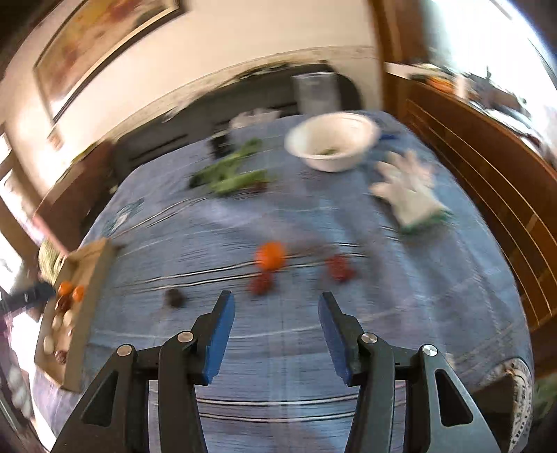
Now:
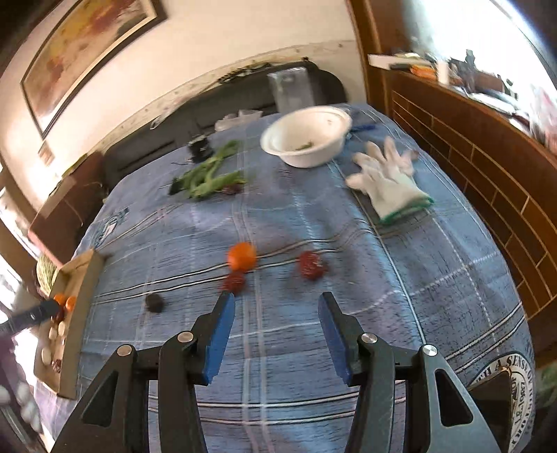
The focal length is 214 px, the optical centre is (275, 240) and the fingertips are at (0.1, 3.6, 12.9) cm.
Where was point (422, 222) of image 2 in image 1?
[441, 233]
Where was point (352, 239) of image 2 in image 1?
[378, 245]
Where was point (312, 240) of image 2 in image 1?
[339, 243]
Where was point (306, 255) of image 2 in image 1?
[333, 258]
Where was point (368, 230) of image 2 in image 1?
[392, 237]
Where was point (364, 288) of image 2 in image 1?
[388, 292]
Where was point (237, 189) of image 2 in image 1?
[260, 187]
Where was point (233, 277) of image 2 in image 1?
[261, 276]
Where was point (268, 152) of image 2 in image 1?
[292, 154]
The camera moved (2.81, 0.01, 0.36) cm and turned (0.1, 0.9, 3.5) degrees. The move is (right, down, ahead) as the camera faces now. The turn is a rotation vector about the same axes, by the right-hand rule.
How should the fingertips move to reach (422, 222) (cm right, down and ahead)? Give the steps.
Same point in image 1: (441, 233)
Lens distortion: too large to triangulate
Depth ~ 19.6 cm
Right of the camera ~ 16.3 cm
Down from the camera ~ -2.0 cm
Offset = (right, down, depth) - fingertips = (16.3, -2.0, 19.6) - (0.1, 3.6, 12.9) = (16.2, -5.6, 6.7) cm
Is that point where the fingertips would close? no
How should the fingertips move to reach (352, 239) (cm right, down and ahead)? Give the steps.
Same point in image 1: (378, 245)
Lens distortion: too large to triangulate
Depth ~ 20.7 cm
Right of the camera ~ 7.8 cm
Down from the camera ~ -0.1 cm
Offset = (right, down, depth) - fingertips = (7.8, -0.1, 20.7) - (0.1, 3.6, 12.9) = (7.7, -3.7, 7.8) cm
Is that point where the fingertips would close? no
